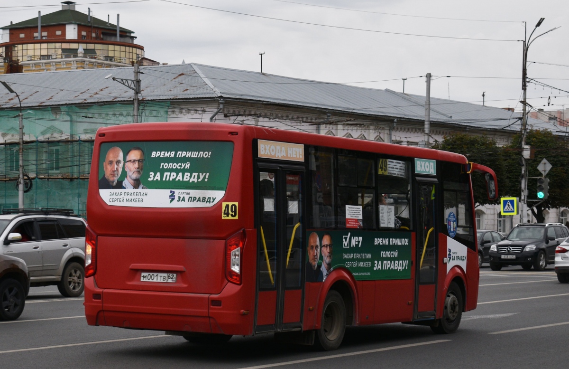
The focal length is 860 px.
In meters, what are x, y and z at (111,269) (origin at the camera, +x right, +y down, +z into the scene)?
(-1.90, 0.94, 9.43)

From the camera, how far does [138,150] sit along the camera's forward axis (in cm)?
951

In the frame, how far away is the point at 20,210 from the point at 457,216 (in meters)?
9.35

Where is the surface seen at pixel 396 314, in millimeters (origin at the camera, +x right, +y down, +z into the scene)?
(1505, 1751, 11539)

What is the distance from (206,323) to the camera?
8.91 metres

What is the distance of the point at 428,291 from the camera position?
1230 centimetres

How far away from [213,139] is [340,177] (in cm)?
202

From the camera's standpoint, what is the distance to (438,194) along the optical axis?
12.7 metres

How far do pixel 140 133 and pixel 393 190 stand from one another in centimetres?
378

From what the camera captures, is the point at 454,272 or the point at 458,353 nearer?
the point at 458,353

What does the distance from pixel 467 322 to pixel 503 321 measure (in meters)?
0.60

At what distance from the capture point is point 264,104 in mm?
49156

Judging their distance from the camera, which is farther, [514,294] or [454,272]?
[514,294]

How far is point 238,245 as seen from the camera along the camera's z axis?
8.88 meters

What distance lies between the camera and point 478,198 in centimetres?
5138

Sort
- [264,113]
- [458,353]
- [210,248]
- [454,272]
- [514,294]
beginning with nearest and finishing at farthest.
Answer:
1. [210,248]
2. [458,353]
3. [454,272]
4. [514,294]
5. [264,113]

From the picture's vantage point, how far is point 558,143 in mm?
55562

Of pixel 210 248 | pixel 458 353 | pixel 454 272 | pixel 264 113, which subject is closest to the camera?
pixel 210 248

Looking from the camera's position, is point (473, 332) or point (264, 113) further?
point (264, 113)

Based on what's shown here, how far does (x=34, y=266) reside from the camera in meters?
17.5

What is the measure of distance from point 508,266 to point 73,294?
22.2 m

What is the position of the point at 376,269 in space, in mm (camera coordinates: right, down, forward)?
(1202, 1106, 11156)

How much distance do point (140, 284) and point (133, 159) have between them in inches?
54.8
